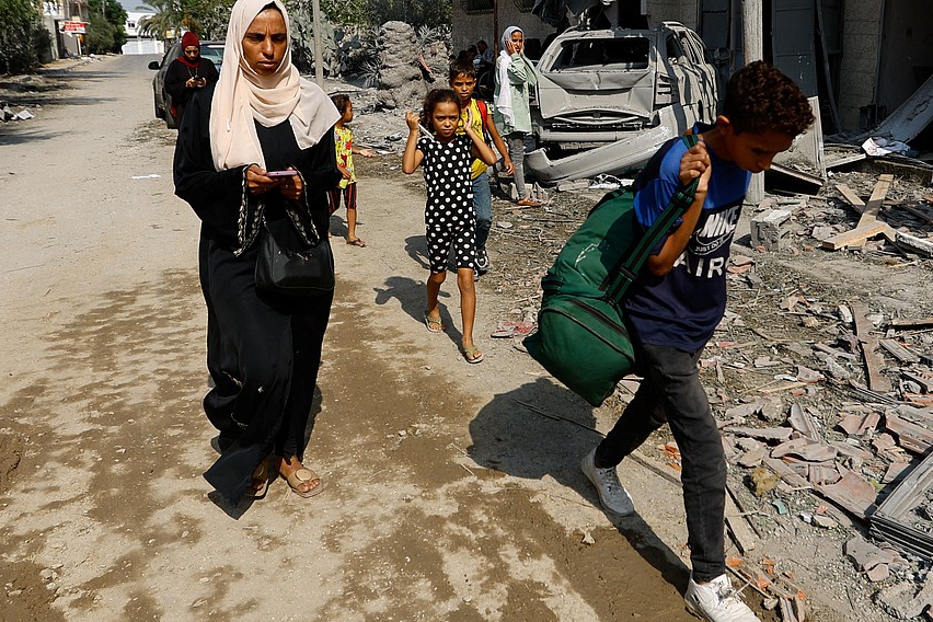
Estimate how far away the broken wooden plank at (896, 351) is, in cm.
490.2
